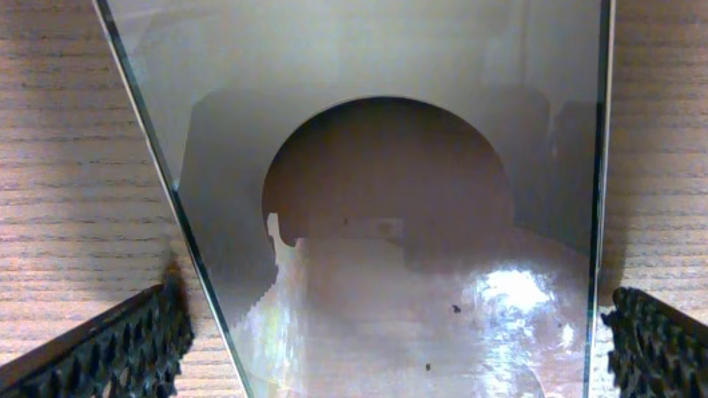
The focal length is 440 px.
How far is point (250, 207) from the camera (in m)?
0.086
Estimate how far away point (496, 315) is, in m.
0.098
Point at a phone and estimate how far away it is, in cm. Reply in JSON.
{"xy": [365, 58], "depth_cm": 7.5}
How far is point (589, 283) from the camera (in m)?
0.096
